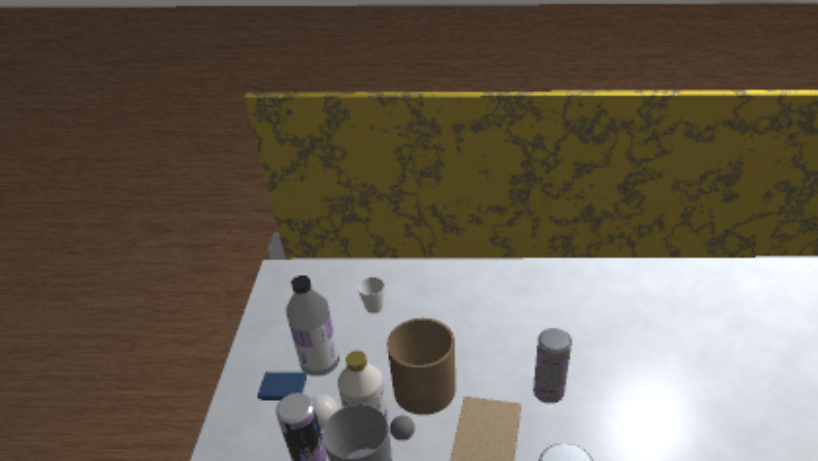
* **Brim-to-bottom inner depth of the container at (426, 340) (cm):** 11.6
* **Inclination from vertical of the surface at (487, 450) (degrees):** 90
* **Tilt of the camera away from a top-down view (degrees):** 53
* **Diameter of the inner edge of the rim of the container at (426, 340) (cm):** 9.8
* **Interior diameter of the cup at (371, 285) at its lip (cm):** 4.8
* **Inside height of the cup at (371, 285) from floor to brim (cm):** 5.0
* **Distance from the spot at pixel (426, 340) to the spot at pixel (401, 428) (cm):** 16.1
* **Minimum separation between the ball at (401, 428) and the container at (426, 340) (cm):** 2.4
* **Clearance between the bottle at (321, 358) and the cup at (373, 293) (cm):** 10.0
